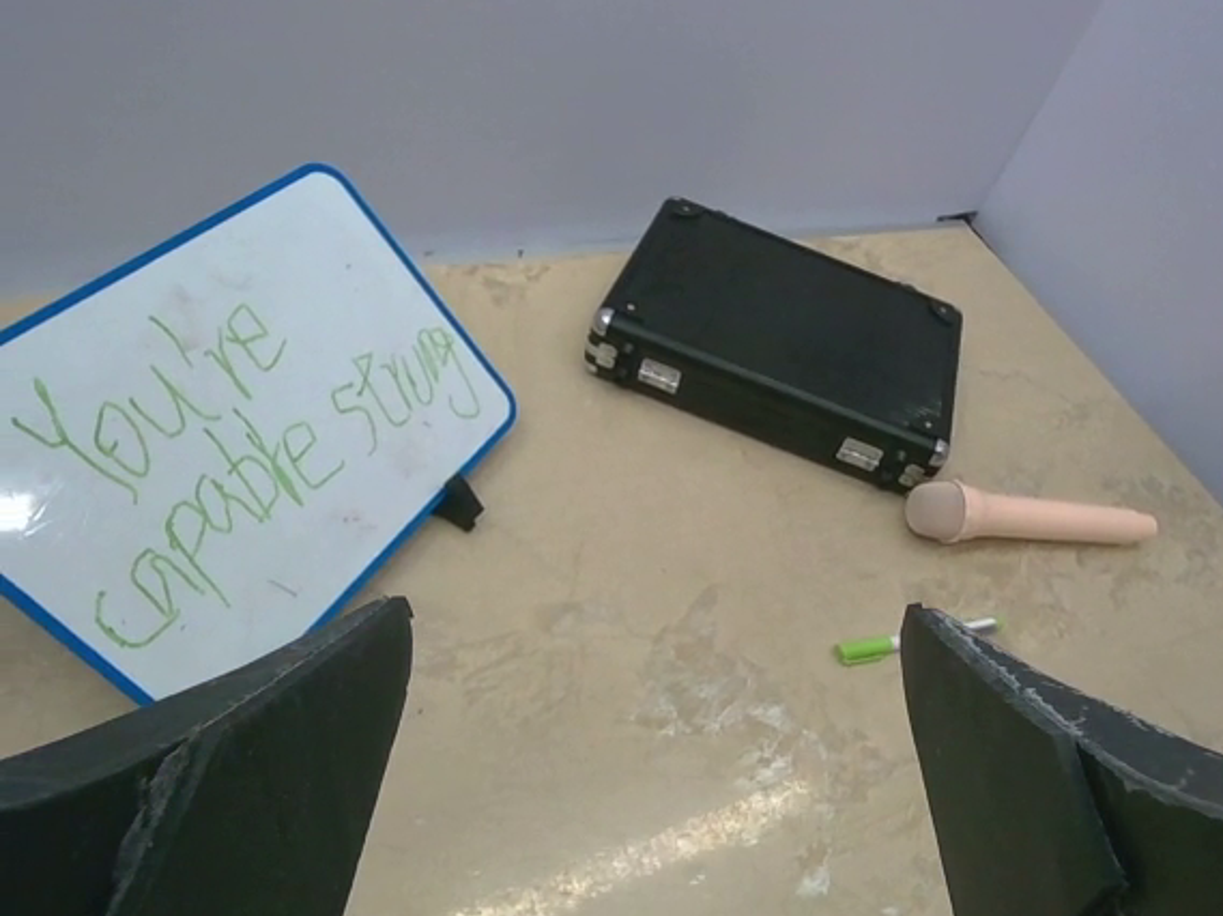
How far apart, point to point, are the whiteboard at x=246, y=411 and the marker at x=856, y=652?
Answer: 41.2 centimeters
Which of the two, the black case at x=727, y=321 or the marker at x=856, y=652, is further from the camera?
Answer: the black case
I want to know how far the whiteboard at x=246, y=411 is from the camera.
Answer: 46.7 centimeters
